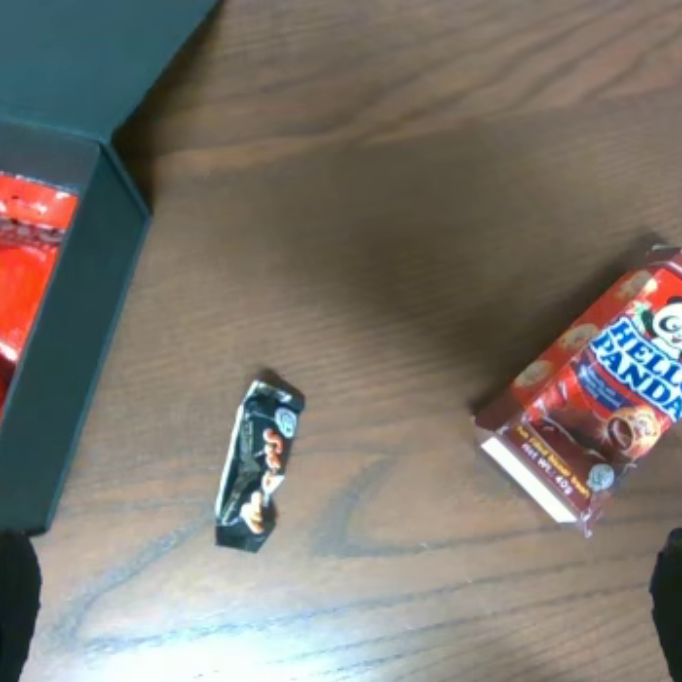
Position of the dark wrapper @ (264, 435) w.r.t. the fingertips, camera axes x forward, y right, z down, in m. (0.218, -0.039, 0.008)
